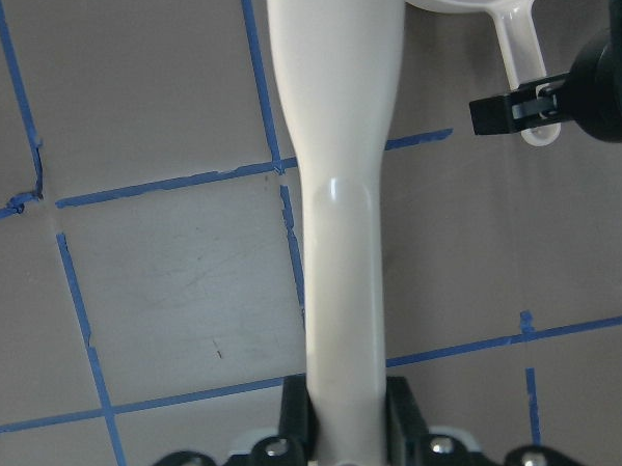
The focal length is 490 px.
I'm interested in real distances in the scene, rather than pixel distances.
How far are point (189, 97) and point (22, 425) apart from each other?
1.388 ft

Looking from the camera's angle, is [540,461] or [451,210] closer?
[540,461]

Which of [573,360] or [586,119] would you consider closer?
[586,119]

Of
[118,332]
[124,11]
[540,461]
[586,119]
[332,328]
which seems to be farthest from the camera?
[118,332]

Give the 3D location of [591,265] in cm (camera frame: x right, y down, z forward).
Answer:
(31.1, 3.6, 53.7)

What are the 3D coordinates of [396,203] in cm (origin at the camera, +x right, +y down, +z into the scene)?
(9.1, -3.1, 51.9)

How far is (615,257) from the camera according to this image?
53.6 centimetres

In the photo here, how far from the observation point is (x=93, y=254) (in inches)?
20.55

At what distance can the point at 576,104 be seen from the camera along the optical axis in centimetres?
30.7

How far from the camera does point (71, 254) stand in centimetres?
52.1

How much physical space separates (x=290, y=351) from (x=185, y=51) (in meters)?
0.34

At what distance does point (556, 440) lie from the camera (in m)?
0.58

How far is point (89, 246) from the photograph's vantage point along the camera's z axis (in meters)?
0.52

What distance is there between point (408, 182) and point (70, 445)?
0.49 metres

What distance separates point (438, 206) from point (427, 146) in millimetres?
64

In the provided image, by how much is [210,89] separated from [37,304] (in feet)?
0.99

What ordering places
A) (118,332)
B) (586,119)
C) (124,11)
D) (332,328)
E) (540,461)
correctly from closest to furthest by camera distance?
(540,461)
(332,328)
(586,119)
(124,11)
(118,332)

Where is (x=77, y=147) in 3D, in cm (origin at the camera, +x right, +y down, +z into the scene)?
(-23.9, -8.7, 49.8)

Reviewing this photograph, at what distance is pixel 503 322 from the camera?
1.799 feet

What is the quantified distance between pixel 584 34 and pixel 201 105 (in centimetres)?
39.3

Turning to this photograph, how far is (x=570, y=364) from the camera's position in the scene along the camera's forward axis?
0.56 meters

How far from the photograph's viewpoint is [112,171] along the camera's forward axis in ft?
1.66
